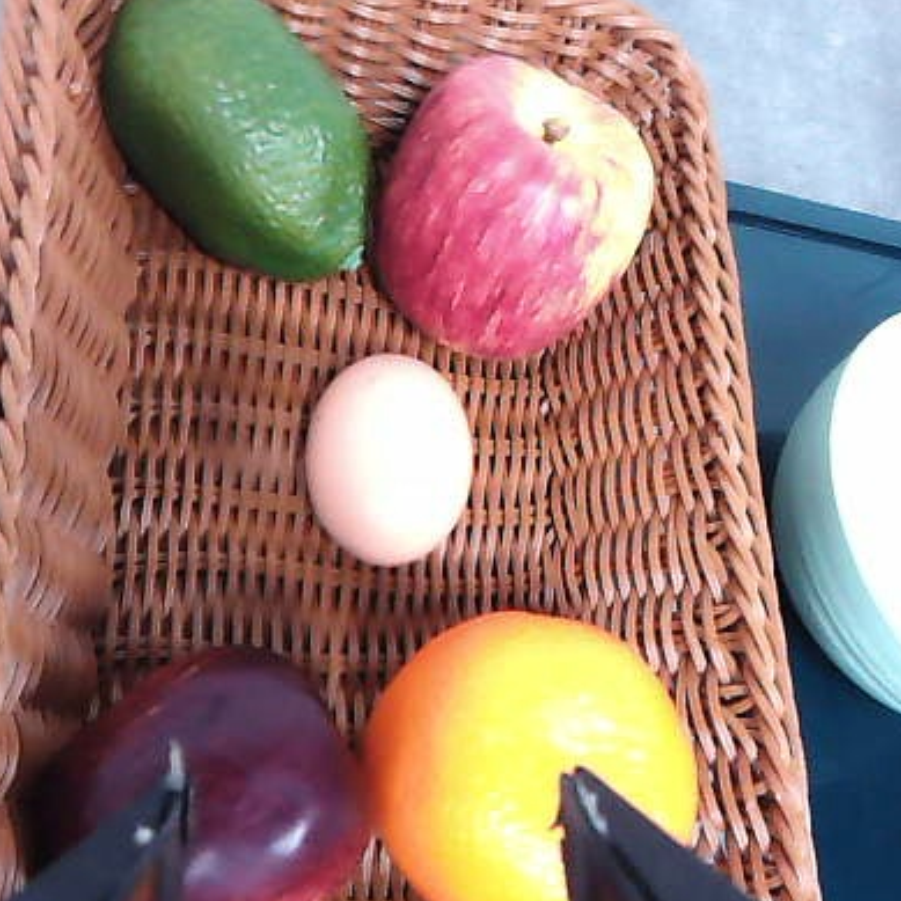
Looking at the picture, what's the actual width of the red-yellow apple, in centimeters?

6.8

From the camera's point of view, is the round orange fruit at column 531, row 772 or the red-yellow apple farther away?

red-yellow apple

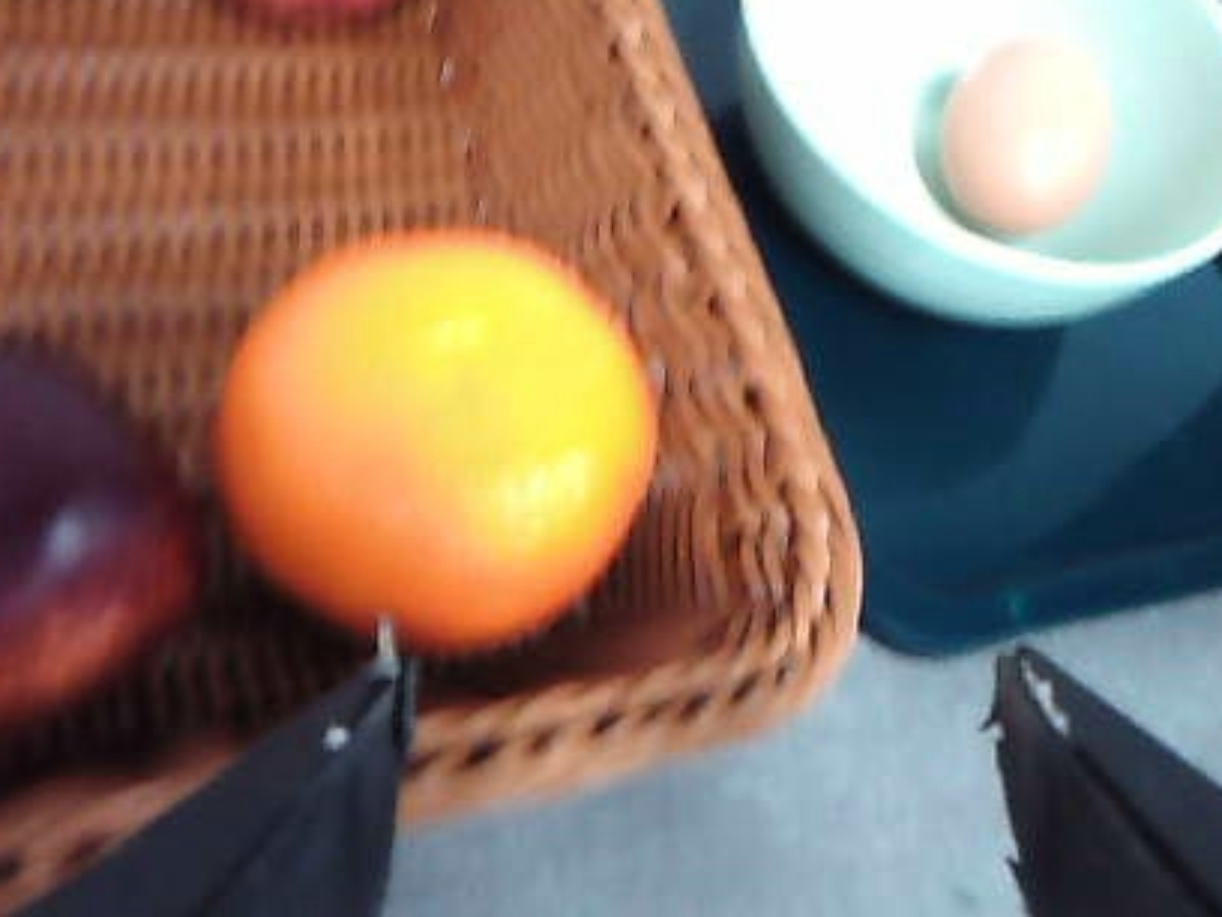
Looking at the picture, what's the actual width of the egg, in centimeters?

4.3

From the camera's point of view, is the basket or the egg farther away?

egg

